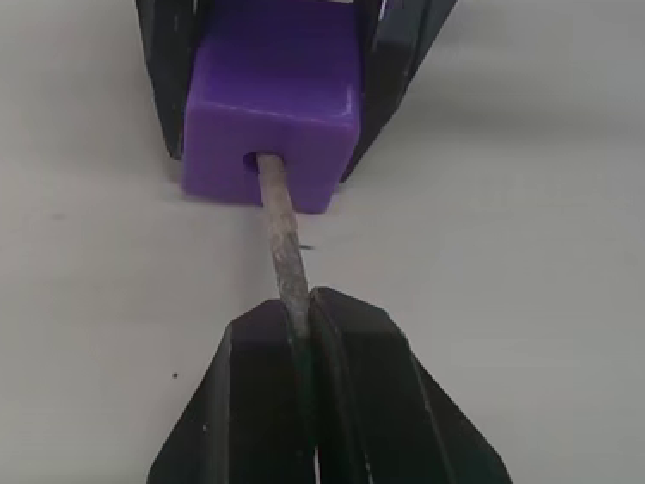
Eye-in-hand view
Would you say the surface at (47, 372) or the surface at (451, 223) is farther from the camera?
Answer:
the surface at (451, 223)
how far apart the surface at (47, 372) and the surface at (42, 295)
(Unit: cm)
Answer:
1.5 cm
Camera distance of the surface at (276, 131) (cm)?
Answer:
11.7 cm
